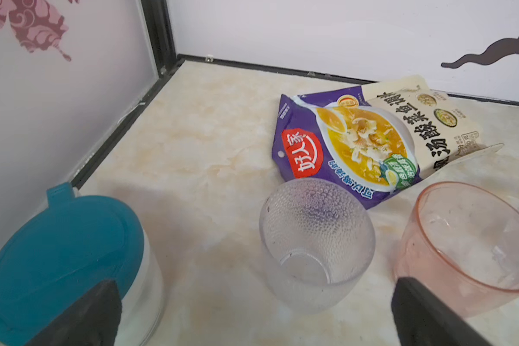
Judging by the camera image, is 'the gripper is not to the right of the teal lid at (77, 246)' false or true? False
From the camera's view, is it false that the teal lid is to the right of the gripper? Yes
